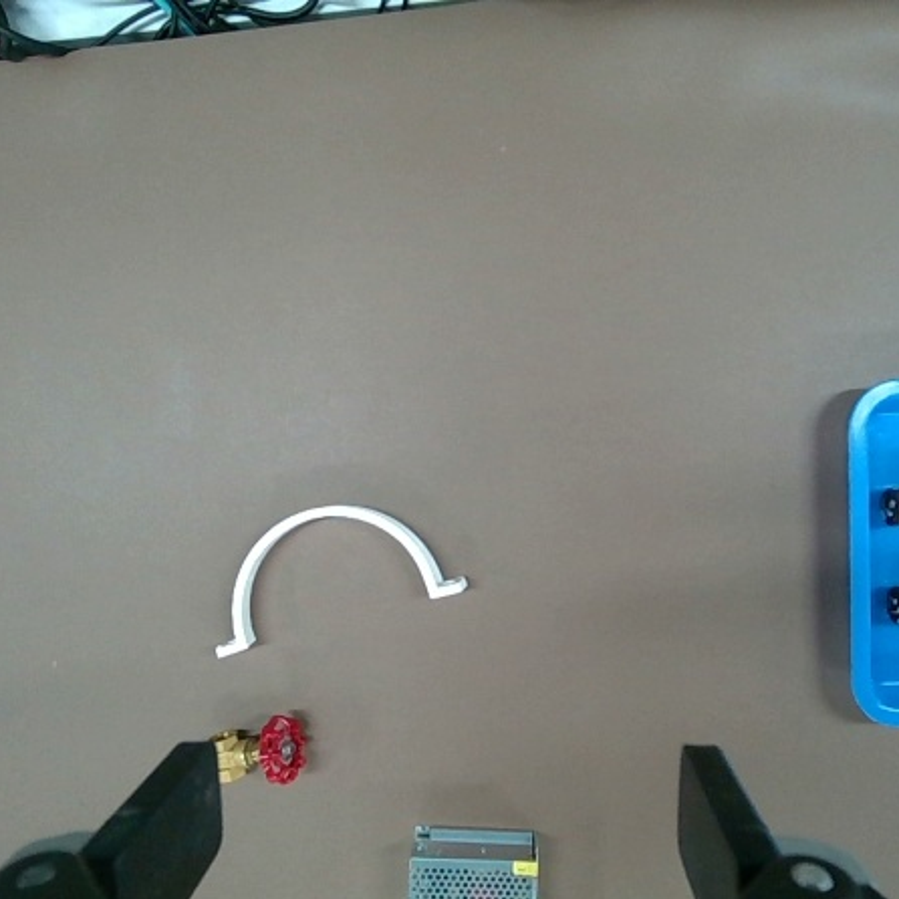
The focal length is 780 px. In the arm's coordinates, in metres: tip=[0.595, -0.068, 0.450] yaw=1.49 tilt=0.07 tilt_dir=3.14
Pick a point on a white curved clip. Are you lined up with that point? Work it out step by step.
White curved clip: pixel (440, 585)
Where the gripper would land: (490, 563)
Gap right in the picture ≈ -0.038 m
Gap up in the picture ≈ -0.014 m
Picture right, in the arm's axes = (cos(yaw), sin(yaw)) = (cos(1.49), sin(1.49)) = (0.081, 0.997)
Picture up, in the arm's axes = (-sin(yaw), cos(yaw)) = (-0.997, 0.081)
Move = gap right × picture right + gap up × picture up = -0.038 × (0.081, 0.997) + (-0.014) × (-0.997, 0.081) = (0.011, -0.039) m
New position = tip + move = (0.595, -0.068) + (0.011, -0.039) = (0.606, -0.107) m
Distance to move = √(0.011² + (-0.039)²) = 0.041 m
Lined up (within 0.02 m)? 0.041 ≥ 0.02, so no
